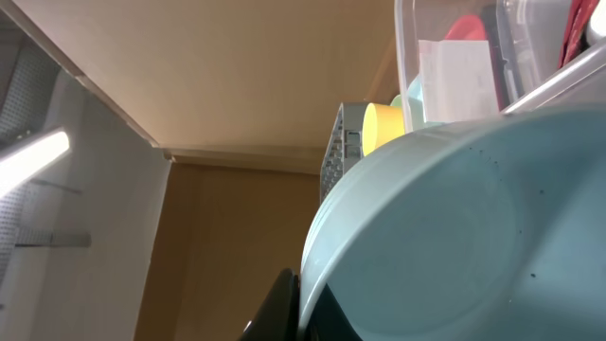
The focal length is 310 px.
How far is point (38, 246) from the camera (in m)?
2.244
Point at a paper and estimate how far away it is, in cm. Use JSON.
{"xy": [457, 80], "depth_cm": 25.7}
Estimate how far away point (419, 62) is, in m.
0.265
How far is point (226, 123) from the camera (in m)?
1.042
